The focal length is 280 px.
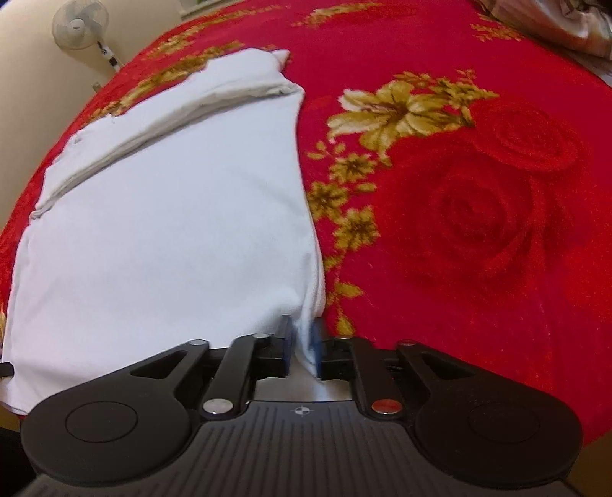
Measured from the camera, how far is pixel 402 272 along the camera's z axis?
0.166 m

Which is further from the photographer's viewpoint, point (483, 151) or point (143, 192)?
point (143, 192)

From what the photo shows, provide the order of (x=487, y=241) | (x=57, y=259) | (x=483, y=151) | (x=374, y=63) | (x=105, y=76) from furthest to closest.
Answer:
(x=105, y=76), (x=374, y=63), (x=57, y=259), (x=483, y=151), (x=487, y=241)

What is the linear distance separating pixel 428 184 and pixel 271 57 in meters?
0.283

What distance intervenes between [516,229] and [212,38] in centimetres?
85.2

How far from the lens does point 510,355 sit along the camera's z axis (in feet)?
0.417

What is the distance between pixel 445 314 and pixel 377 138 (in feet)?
0.510

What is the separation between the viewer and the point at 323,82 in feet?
0.971

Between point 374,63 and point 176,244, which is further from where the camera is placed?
point 374,63

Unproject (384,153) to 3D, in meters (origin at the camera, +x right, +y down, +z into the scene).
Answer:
(0.066, -0.082, 0.215)

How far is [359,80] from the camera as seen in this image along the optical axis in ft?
0.938

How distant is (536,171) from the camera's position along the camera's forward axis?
17.6 cm

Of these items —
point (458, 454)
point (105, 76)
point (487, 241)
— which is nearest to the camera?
point (458, 454)

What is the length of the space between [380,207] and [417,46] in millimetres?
354

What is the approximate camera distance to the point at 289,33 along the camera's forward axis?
1.494ft

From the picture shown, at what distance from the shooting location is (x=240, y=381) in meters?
0.068

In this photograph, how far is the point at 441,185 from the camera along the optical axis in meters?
0.189

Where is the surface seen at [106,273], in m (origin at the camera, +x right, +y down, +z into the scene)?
(-0.177, 0.016, 0.213)

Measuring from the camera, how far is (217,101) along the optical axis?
0.953ft

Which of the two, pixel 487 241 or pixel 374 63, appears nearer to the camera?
pixel 487 241

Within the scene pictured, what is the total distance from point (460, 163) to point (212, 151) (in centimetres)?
22.4

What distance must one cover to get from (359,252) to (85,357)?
0.703ft

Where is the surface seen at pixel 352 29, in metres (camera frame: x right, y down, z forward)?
(0.094, -0.435, 0.417)
